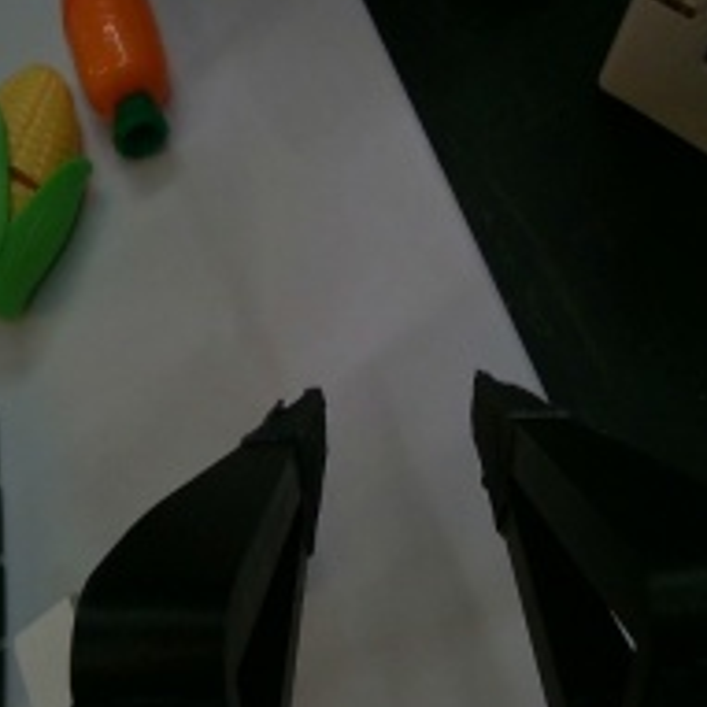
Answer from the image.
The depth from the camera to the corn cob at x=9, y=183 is 0.178 m.
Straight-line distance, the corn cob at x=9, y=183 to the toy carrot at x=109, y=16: 0.052 m.
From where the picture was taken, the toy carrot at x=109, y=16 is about 0.190 m away.
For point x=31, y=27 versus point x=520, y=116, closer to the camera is point x=520, y=116.
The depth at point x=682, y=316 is 0.179 m.
